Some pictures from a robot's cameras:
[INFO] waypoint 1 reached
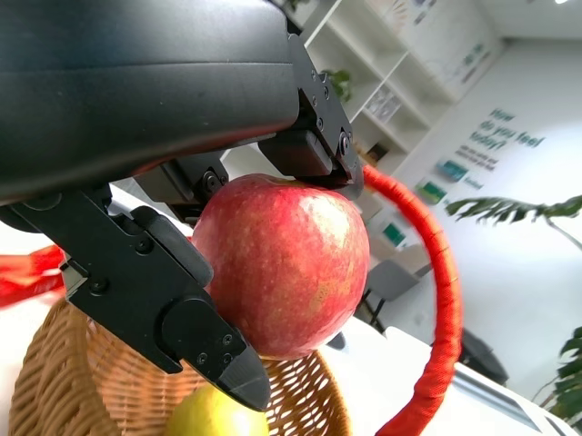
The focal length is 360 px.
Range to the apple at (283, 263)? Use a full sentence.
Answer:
In this image, the depth of the apple at (283, 263) is roughly 0.11 metres.
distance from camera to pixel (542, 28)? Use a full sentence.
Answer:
Pixel (542, 28) appears at a camera distance of 3.06 metres.
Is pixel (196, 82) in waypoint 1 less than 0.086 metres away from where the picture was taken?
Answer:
yes
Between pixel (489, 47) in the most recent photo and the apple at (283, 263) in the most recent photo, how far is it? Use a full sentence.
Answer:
A string stretched from the apple at (283, 263) in the most recent photo to pixel (489, 47) in the most recent photo would measure 4.26 metres.
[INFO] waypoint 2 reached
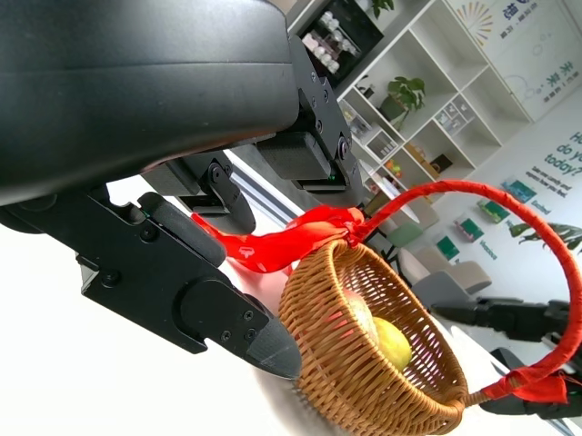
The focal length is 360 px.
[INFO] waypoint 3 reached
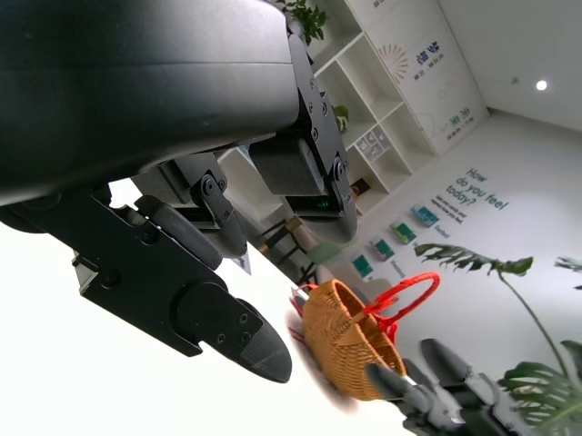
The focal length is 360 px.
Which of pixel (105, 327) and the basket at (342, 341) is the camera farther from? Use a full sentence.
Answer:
Comparing how far pixel (105, 327) and the basket at (342, 341) are from the camera, the farther is the basket at (342, 341).
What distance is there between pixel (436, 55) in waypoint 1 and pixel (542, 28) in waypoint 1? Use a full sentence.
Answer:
The straight-line distance between pixel (436, 55) in waypoint 1 and pixel (542, 28) in waypoint 1 is 0.85 metres.
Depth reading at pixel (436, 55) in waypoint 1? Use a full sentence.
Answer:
The camera sees pixel (436, 55) in waypoint 1 at a depth of 3.47 metres.
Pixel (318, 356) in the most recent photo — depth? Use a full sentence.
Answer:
The camera is separated from pixel (318, 356) in the most recent photo by 0.52 metres.
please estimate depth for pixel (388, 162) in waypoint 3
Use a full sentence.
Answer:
The camera is separated from pixel (388, 162) in waypoint 3 by 4.29 metres.
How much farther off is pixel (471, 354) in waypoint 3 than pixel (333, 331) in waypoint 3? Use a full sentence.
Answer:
Depth-wise, pixel (471, 354) in waypoint 3 exceeds pixel (333, 331) in waypoint 3 by 2.02 metres.
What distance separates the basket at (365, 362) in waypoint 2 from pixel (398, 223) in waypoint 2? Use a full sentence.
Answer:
A straight line from the basket at (365, 362) in waypoint 2 to pixel (398, 223) in waypoint 2 would be 3.37 metres long.
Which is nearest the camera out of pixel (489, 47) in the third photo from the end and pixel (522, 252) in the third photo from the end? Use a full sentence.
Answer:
In the comparison between pixel (489, 47) in the third photo from the end and pixel (522, 252) in the third photo from the end, the closer to the camera is pixel (522, 252) in the third photo from the end.
